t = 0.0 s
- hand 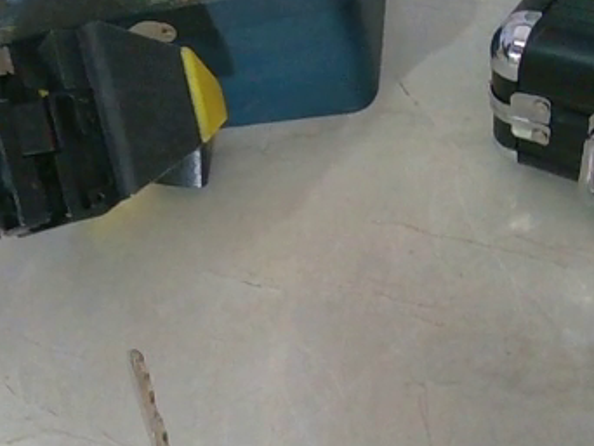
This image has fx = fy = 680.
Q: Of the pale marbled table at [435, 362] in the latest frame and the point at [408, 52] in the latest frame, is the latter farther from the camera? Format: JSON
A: {"result": true}
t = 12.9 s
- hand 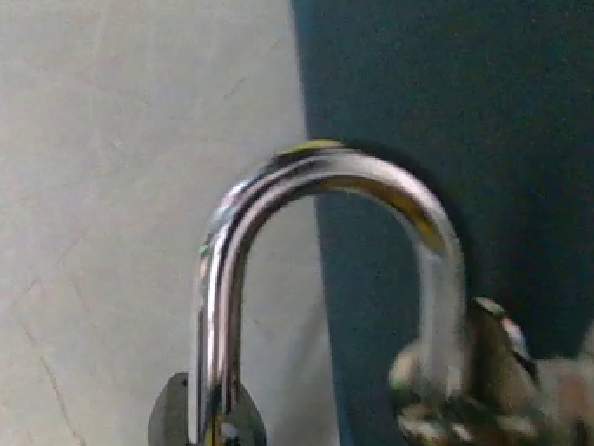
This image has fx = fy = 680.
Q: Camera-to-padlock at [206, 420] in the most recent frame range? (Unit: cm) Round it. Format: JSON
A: {"result_cm": 6}
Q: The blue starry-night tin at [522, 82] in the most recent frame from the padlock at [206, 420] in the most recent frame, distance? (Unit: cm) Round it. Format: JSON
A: {"result_cm": 4}
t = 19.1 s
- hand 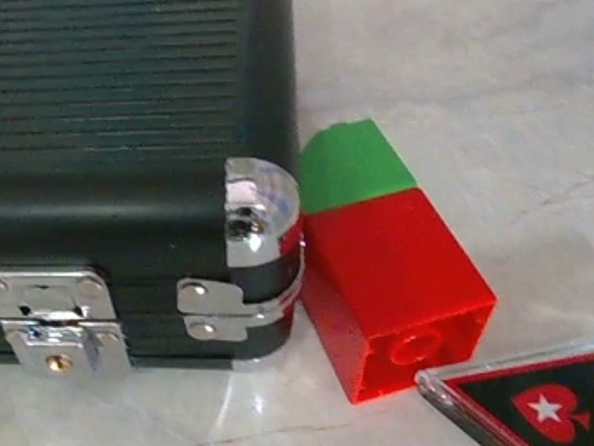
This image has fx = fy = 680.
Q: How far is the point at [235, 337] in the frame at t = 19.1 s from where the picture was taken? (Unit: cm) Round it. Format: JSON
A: {"result_cm": 15}
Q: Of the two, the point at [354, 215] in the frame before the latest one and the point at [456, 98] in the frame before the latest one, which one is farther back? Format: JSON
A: {"result": "point at [354, 215] in the frame before the latest one"}
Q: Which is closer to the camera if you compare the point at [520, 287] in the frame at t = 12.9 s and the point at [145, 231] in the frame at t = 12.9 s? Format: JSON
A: {"result": "point at [520, 287] in the frame at t = 12.9 s"}
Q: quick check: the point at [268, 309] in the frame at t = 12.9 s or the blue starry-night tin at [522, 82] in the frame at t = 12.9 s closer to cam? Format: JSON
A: {"result": "blue starry-night tin at [522, 82] in the frame at t = 12.9 s"}
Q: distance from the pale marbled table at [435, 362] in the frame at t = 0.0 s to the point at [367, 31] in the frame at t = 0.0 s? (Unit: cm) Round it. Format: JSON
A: {"result_cm": 14}
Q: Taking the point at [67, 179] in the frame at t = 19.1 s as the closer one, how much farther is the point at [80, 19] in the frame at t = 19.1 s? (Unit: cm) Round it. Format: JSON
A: {"result_cm": 4}
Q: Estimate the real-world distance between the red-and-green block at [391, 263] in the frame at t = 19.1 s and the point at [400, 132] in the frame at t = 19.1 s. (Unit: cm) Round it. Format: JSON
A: {"result_cm": 9}
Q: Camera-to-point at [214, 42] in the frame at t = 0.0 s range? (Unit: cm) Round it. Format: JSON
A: {"result_cm": 29}
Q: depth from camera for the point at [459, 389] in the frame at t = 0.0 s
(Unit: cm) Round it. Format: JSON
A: {"result_cm": 24}
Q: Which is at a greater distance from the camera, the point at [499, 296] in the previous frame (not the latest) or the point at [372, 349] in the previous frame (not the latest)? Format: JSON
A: {"result": "point at [372, 349] in the previous frame (not the latest)"}
